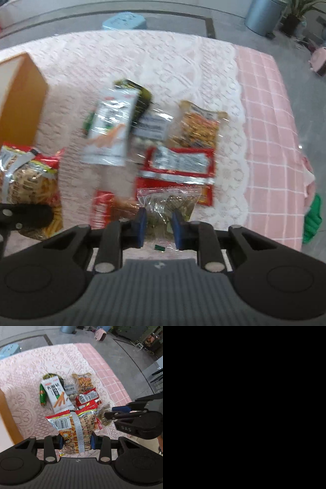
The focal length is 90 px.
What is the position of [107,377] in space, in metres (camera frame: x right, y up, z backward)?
(0.141, 0.161, -0.475)

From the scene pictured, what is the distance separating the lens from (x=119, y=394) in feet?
1.535

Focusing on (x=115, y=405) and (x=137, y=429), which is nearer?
(x=137, y=429)

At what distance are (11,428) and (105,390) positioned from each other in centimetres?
41.2

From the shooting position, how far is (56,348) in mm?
431

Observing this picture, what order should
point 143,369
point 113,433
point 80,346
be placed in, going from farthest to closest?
point 143,369 > point 80,346 > point 113,433

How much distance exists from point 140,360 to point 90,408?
2723 mm

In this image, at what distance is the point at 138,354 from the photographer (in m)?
2.049

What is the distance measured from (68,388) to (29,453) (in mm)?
311

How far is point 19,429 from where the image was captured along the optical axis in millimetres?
256

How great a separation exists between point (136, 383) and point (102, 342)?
0.980m

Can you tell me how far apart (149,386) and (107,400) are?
1768 millimetres

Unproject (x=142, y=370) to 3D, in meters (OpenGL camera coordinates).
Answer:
(1.424, 0.871, -1.699)

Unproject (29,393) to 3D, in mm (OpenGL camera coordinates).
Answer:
(-192, 54, -308)

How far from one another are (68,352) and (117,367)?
3.547 feet

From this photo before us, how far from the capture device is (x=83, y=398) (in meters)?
0.338

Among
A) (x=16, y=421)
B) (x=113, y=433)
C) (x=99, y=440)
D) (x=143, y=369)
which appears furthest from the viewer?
(x=143, y=369)

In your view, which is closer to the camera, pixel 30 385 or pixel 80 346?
pixel 30 385

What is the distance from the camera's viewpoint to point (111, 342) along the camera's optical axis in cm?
159.8

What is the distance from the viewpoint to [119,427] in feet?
0.476

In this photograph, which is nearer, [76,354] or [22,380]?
[22,380]

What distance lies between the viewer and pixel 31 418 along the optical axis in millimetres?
283

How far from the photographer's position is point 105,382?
45.5 centimetres
